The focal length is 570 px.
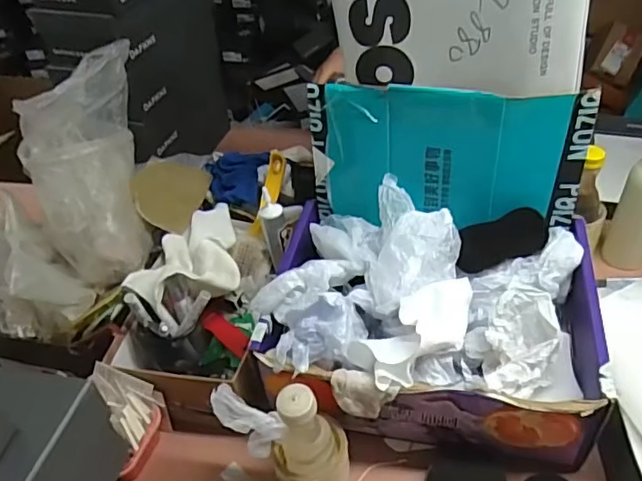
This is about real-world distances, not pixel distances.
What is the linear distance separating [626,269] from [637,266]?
17 millimetres

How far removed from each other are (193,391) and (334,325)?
24.2 centimetres

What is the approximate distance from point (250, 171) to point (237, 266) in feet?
0.62

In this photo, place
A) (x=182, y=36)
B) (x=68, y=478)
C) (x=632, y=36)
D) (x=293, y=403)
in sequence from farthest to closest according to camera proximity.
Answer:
(x=632, y=36), (x=182, y=36), (x=293, y=403), (x=68, y=478)

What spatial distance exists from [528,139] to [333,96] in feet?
0.84

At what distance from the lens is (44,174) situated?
791mm

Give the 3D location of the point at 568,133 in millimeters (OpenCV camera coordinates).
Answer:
(303, -132, 696)

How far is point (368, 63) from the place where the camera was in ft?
2.33

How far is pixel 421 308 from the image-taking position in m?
0.68

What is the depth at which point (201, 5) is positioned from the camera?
113.4 centimetres

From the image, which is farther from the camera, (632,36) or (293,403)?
(632,36)

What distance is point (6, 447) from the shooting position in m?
0.34

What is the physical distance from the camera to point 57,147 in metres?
0.80

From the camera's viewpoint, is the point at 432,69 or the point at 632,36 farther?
the point at 632,36

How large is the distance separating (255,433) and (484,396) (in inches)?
10.14

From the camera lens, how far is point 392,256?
72.0 centimetres

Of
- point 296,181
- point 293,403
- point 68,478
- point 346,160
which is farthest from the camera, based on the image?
point 296,181

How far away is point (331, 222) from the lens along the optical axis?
86.1 centimetres

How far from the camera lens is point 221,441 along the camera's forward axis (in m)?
0.77

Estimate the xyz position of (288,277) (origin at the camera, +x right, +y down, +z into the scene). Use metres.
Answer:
(-0.041, 0.046, 0.712)

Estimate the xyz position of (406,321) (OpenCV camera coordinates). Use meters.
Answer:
(0.102, 0.097, 0.678)

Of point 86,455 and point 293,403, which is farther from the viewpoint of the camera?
point 293,403

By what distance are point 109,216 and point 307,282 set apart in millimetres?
312
